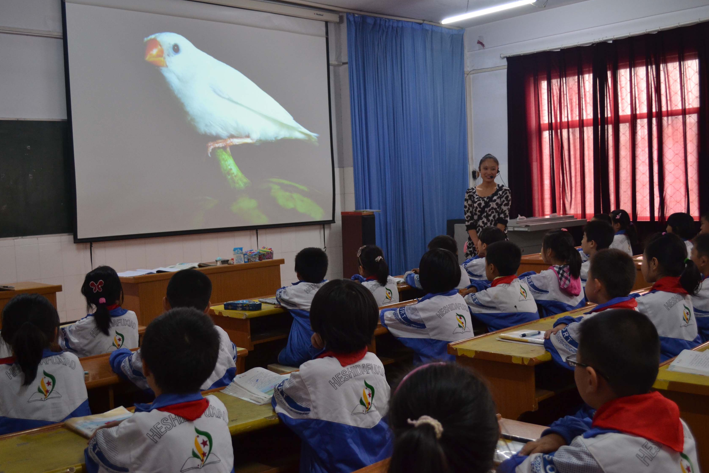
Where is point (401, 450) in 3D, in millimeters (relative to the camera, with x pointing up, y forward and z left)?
(-287, 817, -63)

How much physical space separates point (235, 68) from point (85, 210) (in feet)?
6.92

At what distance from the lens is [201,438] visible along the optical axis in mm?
1391

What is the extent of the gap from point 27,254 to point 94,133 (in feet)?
3.83

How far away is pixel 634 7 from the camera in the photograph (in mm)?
6734

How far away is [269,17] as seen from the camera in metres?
6.53

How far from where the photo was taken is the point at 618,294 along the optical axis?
2228mm

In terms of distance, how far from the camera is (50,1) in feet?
16.8

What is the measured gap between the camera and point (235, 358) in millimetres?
2391

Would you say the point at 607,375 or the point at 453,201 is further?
the point at 453,201

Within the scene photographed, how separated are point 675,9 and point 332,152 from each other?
12.9 feet

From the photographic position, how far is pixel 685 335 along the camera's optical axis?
2.43 meters

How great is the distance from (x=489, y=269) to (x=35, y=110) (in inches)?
159

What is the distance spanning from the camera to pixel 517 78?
7642 mm

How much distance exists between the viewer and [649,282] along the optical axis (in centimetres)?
267

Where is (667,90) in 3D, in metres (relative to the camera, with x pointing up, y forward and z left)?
(1.57, 6.56, -3.37)

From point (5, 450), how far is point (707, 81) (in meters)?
6.88

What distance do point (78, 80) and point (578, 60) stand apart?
17.6ft

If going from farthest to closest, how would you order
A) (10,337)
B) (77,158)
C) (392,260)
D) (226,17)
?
(392,260)
(226,17)
(77,158)
(10,337)

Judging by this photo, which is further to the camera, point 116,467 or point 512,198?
point 512,198

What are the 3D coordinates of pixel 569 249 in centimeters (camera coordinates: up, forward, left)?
(-7, 334, -118)

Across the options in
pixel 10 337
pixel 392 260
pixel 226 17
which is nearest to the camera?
pixel 10 337

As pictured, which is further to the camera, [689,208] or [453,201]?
[453,201]
